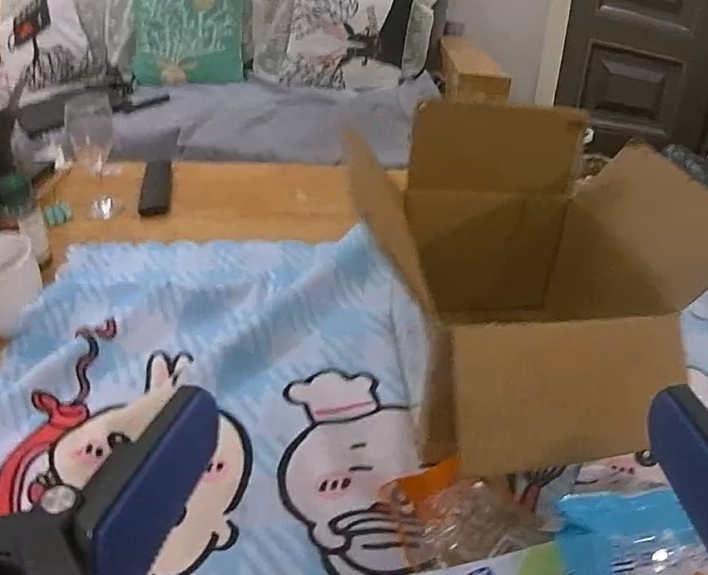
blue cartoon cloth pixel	x=235, y=327
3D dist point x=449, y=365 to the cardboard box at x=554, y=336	54 millimetres
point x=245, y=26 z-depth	1505 millimetres
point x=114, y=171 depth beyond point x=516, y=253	272 millimetres
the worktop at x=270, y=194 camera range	617 millimetres
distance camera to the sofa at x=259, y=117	1221 millimetres
